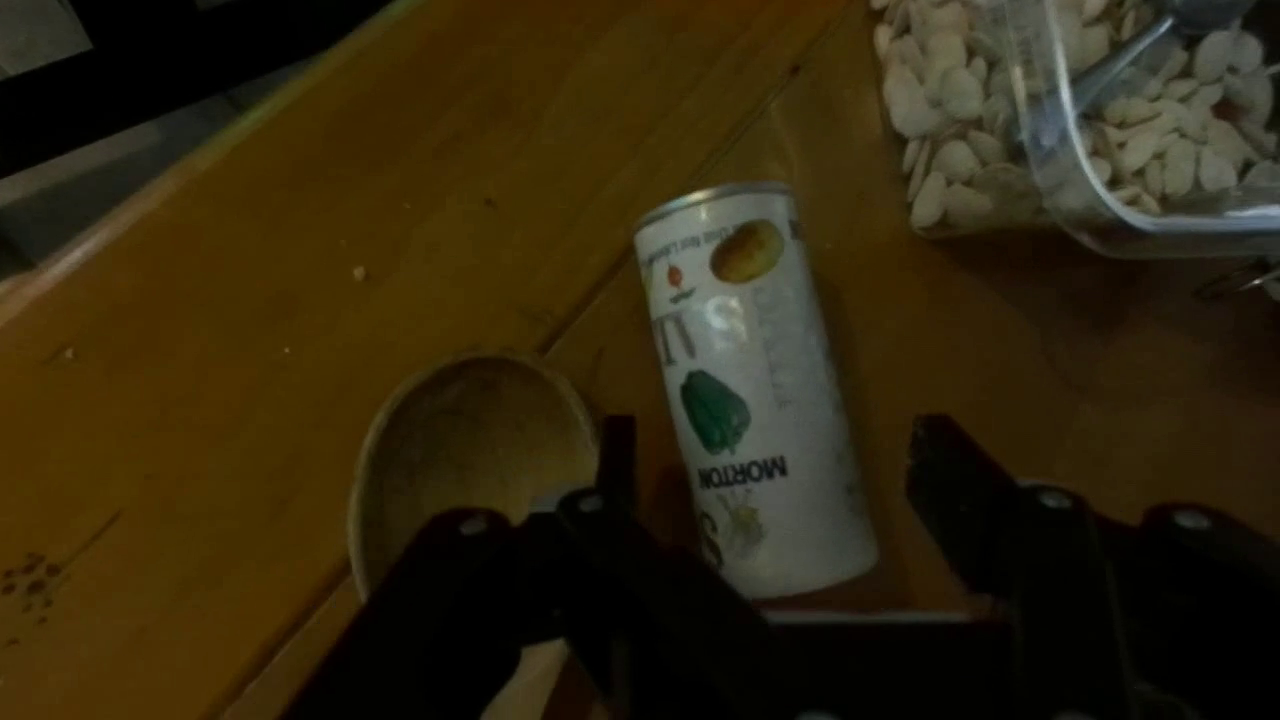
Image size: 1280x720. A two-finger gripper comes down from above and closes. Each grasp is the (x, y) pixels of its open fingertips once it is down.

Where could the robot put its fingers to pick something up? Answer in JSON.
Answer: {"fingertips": [[571, 442], [854, 394]]}

